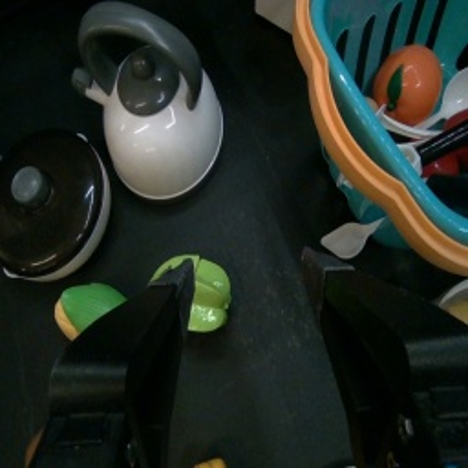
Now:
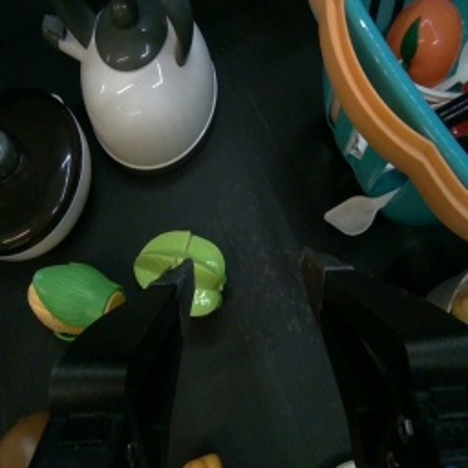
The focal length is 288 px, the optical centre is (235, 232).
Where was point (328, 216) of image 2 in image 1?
[324, 241]
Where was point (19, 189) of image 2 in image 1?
[49, 218]
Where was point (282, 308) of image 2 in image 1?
[282, 325]
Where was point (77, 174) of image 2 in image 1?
[99, 204]
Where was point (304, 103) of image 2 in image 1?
[302, 137]
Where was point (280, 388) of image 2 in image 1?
[280, 399]
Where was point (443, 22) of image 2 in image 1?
[424, 68]
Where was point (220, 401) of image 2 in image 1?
[225, 410]
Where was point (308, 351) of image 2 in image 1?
[306, 365]
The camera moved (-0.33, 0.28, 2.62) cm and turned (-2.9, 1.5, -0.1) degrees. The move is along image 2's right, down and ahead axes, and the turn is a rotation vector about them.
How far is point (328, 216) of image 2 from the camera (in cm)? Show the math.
Same point in image 1: (324, 241)
Lens distortion: small
With the camera's turn undone = (324, 241) rotated by (2.9, -1.5, 0.1) degrees = (316, 227)
Shift in x = 316 - 328 = -12 px
Pixels from centre = 316 - 235 = 81 px
Depth = (focal length * move right - pixels from centre * move ahead) / shift = (288 * (-0.33) - 81 * 2.62) / (-12) = (-95.04 - 212.22) / (-12) = -307.26 / (-12) = 25.6 cm
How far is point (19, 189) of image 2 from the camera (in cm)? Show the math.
Same point in image 1: (49, 218)
Lens distortion: small, but non-square pixels can throw off triangulation
Estimated depth ~ 22.6 cm
